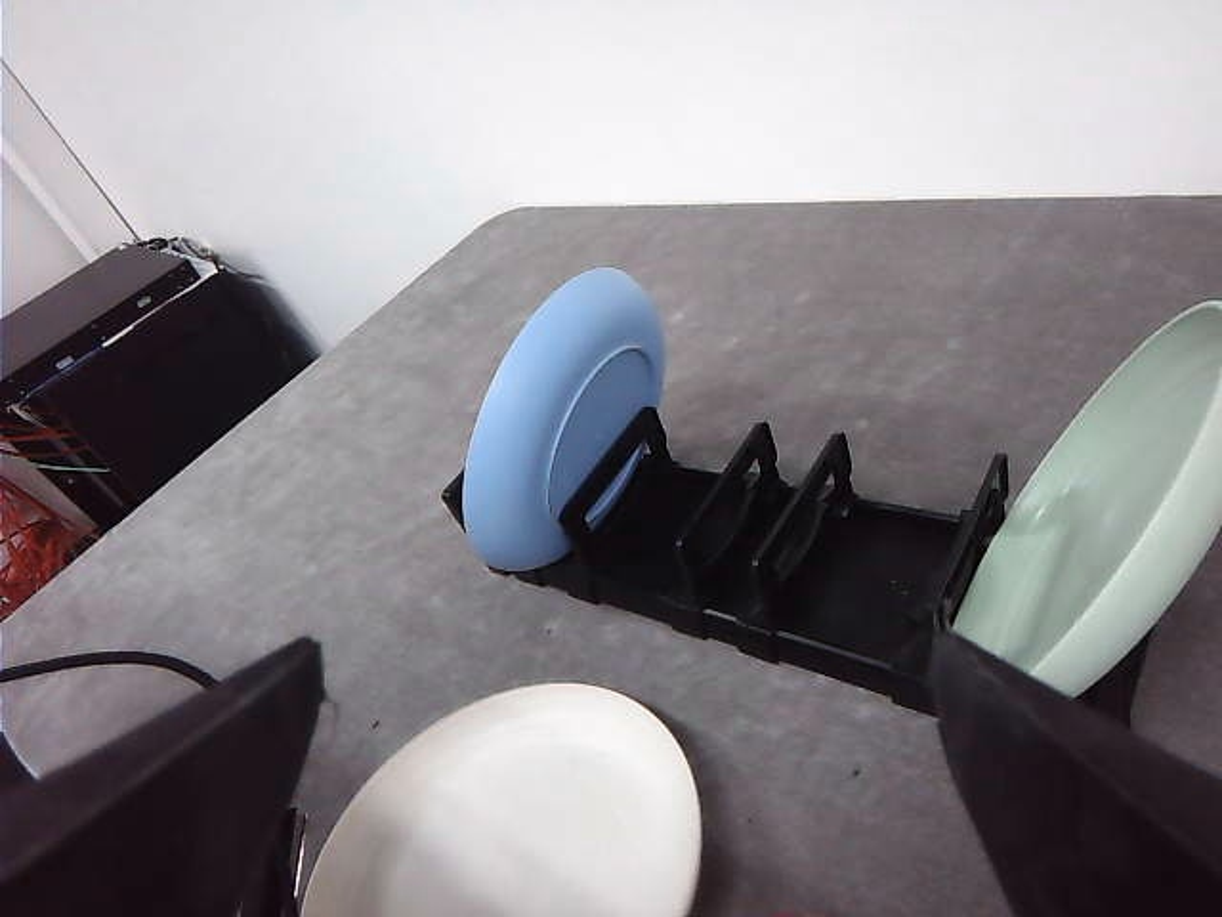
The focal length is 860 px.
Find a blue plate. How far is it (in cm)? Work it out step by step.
Pixel: (554, 411)
Edges: (477, 552), (638, 286)
Span in pixels = sqrt((638 - 477)**2 + (552 - 286)**2) = 311 px
Actual span ~ 18.5 cm
Depth = focal length * actual span / span in pixels = 860 * 18.5 / 311 = 51.2 cm
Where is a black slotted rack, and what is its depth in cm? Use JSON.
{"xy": [766, 572], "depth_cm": 45.0}
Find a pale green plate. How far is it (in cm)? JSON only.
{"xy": [1116, 509], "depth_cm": 41.0}
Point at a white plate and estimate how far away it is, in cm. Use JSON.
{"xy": [506, 810], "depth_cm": 46.7}
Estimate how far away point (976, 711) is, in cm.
10.4
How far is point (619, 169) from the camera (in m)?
0.98
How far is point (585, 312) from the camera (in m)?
0.47
